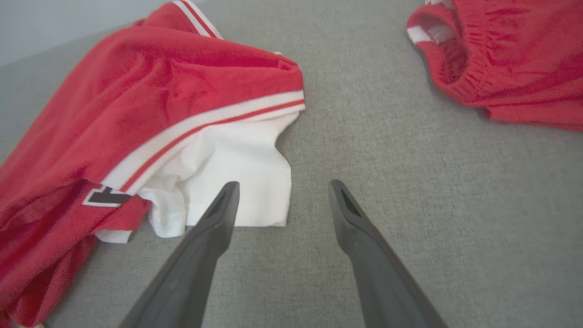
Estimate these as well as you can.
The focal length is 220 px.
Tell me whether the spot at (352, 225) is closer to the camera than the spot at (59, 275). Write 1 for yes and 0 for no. 1
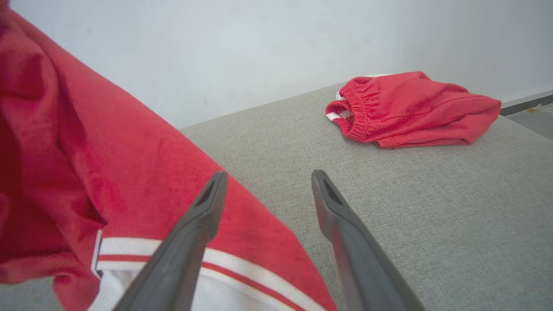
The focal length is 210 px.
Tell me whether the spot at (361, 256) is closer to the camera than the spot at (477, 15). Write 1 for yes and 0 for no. 1
